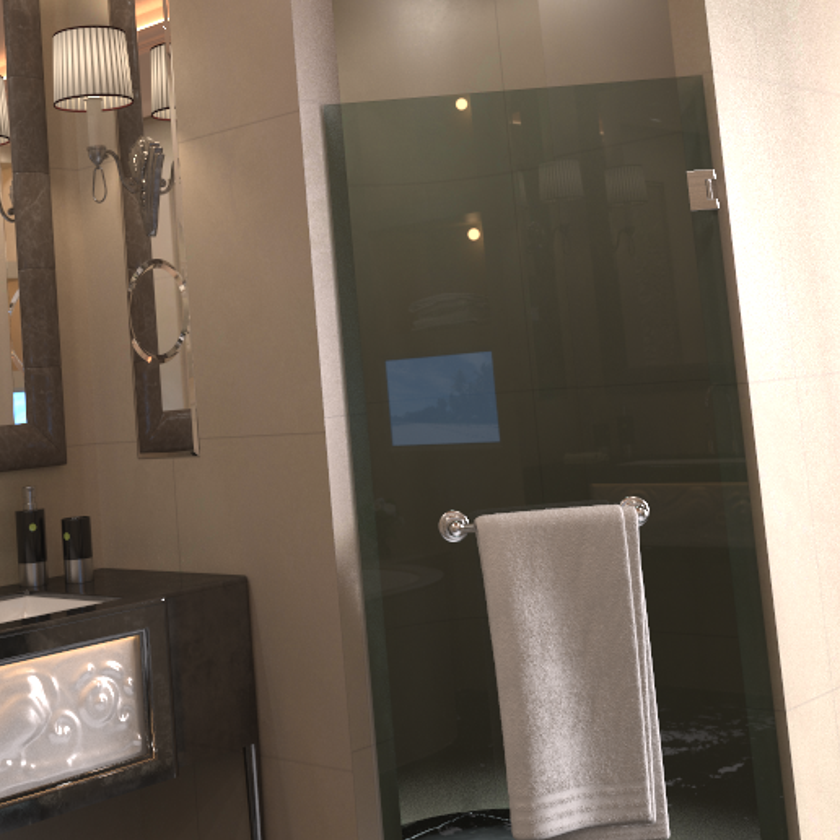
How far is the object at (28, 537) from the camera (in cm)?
308.8
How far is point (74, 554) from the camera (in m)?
3.05
